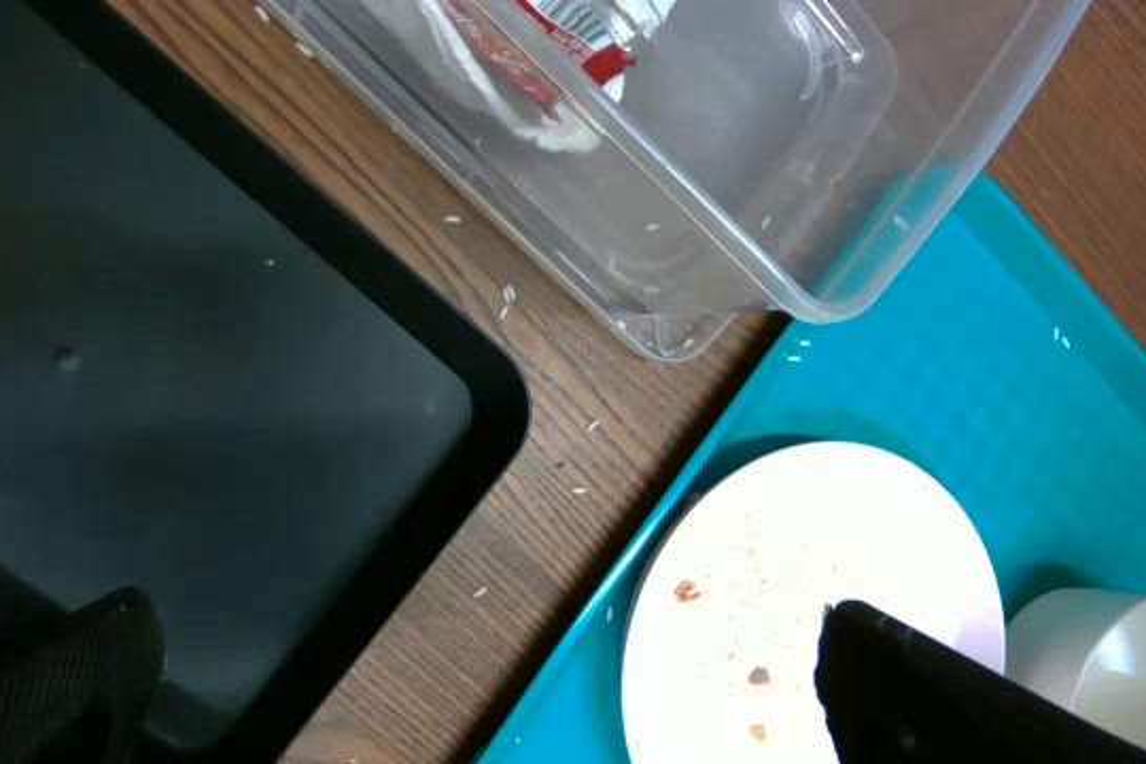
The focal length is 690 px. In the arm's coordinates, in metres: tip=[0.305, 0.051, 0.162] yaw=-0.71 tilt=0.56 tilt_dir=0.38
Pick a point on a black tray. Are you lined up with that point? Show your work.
Black tray: pixel (158, 395)
Where the gripper would land: (363, 486)
Offset right in the picture ≈ -0.071 m
Offset up in the picture ≈ 0.032 m
Picture right, in the arm's axes = (cos(yaw), sin(yaw)) = (cos(-0.71), sin(-0.71)) = (0.758, -0.652)
Picture up, in the arm's axes = (-sin(yaw), cos(yaw)) = (0.652, 0.758)
Move = offset right × picture right + offset up × picture up = -0.071 × (0.758, -0.652) + 0.032 × (0.652, 0.758) = (-0.033, 0.071) m
New position = tip + move = (0.305, 0.051) + (-0.033, 0.071) = (0.272, 0.122) m
Length of the move = √((-0.033)² + 0.071²) = 0.078 m
Lined up (within 0.02 m)? 0.078 ≥ 0.02, so no
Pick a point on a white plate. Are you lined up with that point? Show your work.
White plate: pixel (832, 527)
Where the gripper would land: (363, 486)
Offset right in the picture ≈ 0.201 m
Offset up in the picture ≈ -0.021 m
Picture right, in the arm's axes = (cos(yaw), sin(yaw)) = (cos(-0.71), sin(-0.71)) = (0.758, -0.652)
Picture up, in the arm's axes = (-sin(yaw), cos(yaw)) = (0.652, 0.758)
Move = offset right × picture right + offset up × picture up = 0.201 × (0.758, -0.652) + (-0.021) × (0.652, 0.758) = (0.139, -0.147) m
New position = tip + move = (0.305, 0.051) + (0.139, -0.147) = (0.444, -0.096) m
Length of the move = √(0.139² + (-0.147)²) = 0.202 m
Lined up (within 0.02 m)? 0.202 ≥ 0.02, so no
